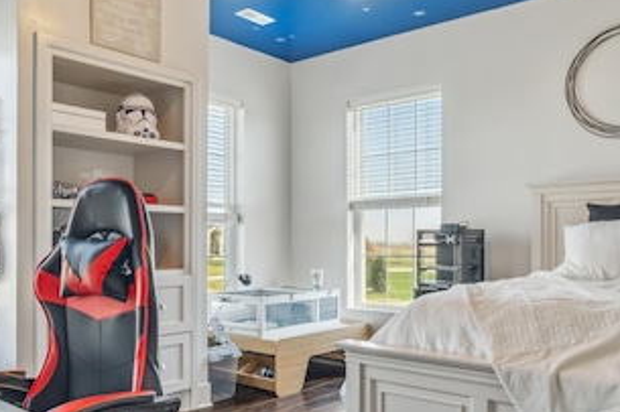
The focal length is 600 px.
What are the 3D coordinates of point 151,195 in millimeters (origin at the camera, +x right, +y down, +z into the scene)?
(-1063, -54, 3997)

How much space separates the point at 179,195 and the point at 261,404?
1.52 m

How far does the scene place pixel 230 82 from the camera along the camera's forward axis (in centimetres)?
536

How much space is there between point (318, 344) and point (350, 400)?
6.98ft

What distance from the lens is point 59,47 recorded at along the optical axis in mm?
3348

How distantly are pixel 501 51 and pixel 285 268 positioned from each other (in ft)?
8.70

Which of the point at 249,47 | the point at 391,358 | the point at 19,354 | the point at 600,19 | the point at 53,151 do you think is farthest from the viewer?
the point at 249,47

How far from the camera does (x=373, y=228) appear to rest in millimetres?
5361

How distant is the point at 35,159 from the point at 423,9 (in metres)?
3.03

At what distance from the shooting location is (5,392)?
1.72 m

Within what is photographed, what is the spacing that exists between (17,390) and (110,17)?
260cm

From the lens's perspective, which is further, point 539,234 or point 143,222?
point 539,234

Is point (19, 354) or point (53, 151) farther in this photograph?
point (53, 151)

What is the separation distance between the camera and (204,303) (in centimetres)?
397

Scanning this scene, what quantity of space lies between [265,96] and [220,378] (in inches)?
109

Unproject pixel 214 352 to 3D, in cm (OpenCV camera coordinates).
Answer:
(-67, 102, 404)

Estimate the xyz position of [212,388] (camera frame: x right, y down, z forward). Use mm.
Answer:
(-678, 1268, 3995)

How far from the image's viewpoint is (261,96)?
566 cm

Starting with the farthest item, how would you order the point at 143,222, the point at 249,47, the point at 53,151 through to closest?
the point at 249,47 → the point at 53,151 → the point at 143,222

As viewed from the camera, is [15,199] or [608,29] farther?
[608,29]

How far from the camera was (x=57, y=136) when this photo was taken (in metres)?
3.53

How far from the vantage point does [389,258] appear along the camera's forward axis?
525cm

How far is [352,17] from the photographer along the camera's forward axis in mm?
4864
